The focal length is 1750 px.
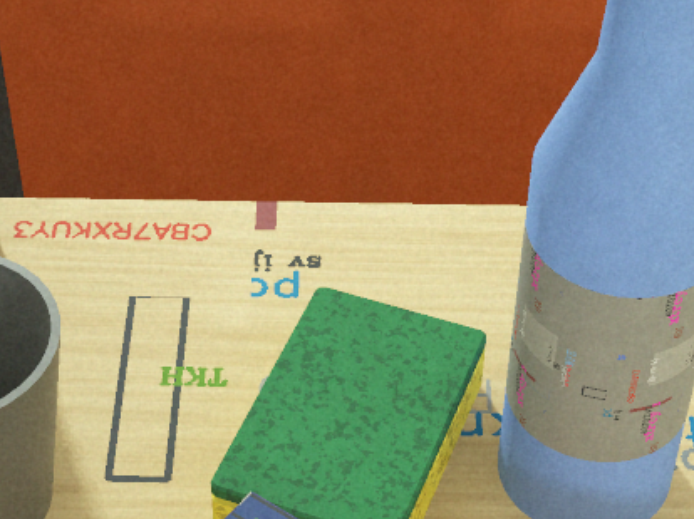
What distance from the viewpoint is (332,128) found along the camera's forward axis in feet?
3.627

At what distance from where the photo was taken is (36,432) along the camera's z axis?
0.544 m

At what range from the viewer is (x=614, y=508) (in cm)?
57.5

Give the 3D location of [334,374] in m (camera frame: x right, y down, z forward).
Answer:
(-0.004, 0.039, 0.599)

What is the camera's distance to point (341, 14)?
1043 mm

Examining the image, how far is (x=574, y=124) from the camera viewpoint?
1.606 feet

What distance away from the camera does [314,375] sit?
59.8cm

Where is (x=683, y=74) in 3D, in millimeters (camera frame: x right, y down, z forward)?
(89, -49, 467)

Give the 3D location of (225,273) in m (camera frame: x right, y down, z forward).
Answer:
(-0.047, 0.005, 0.673)

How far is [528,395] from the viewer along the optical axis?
556mm

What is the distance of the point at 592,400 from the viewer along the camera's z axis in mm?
538

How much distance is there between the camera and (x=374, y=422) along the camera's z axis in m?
0.584
